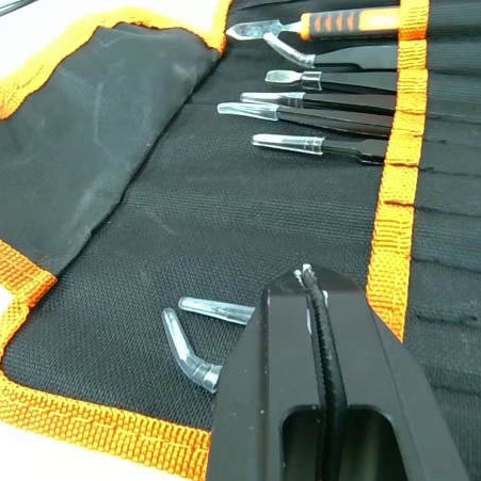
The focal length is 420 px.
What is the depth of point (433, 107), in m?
0.15
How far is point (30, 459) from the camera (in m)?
0.10
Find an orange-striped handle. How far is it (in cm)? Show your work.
Location: (352, 21)
Edge pixels: (302, 26), (399, 19)
Size in pixels = √((399 - 302)² + (26 - 19)²) = 97 px
Real size ≈ 3.9 cm
Depth = focal length · real size / size in pixels = 420 · 3.9 / 97 = 16.9 cm
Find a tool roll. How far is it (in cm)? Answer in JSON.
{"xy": [131, 199], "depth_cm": 14.1}
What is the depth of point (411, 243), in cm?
11.2
